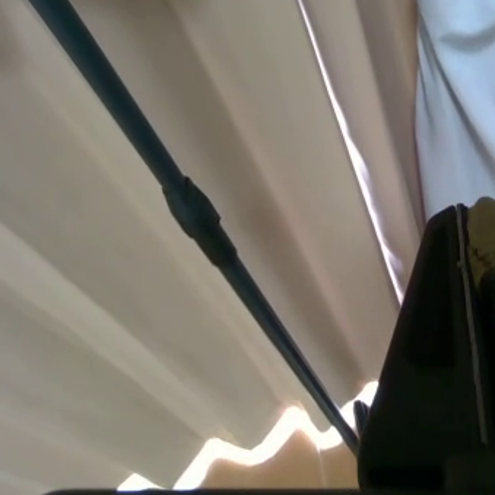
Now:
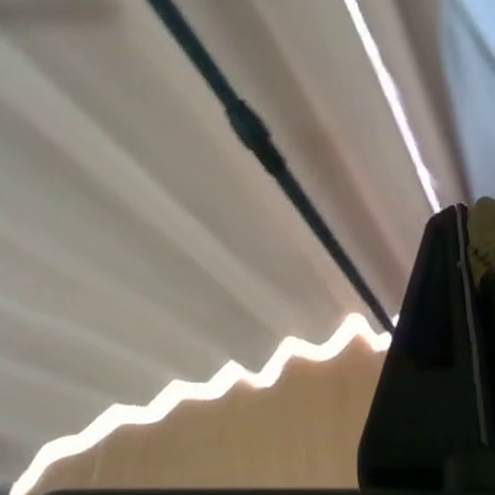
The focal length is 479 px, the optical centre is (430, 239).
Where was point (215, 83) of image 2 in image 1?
[155, 160]
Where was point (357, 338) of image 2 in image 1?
[296, 434]
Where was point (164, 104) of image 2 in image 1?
[77, 173]
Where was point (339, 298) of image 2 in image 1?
[277, 391]
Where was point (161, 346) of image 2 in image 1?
[42, 460]
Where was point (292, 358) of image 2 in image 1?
[218, 462]
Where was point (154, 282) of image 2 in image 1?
[41, 383]
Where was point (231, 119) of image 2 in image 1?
[170, 200]
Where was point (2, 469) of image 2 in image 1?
out of view
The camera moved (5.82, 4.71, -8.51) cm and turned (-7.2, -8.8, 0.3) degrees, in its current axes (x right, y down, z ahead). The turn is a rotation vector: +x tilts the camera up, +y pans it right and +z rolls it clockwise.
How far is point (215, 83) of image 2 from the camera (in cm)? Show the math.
Match in image 1: (155, 160)
Lens distortion: small
Without the rotation = (155, 160) rotated by (7.2, 8.8, -0.3) degrees = (239, 106)
Shift in x = 239 - 215 = 24 px
Pixels from centre = 239 - 430 = -191 px
Depth = (focal length × move right - pixels from centre × move ahead) / shift = (479 × 5.82 - (-191) × (-8.51)) / 24 = (2787.78 - 1625.41) / 24 = 1162.37 / 24 = 48.4 cm
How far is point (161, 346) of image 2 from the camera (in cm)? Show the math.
Match in image 1: (42, 460)
Lens distortion: small
Without the rotation = (42, 460) rotated by (7.2, 8.8, -0.3) degrees = (166, 375)
Shift in y = 375 - 346 = 29 px
Pixels from centre = 375 - 239 = 136 px
Depth = (focal length × move down - pixels from centre × move ahead) / shift = (479 × 4.71 - 136 × (-8.51)) / 29 = (2256.09 - (-1157.36)) / 29 = 3413.45 / 29 = 117.7 cm
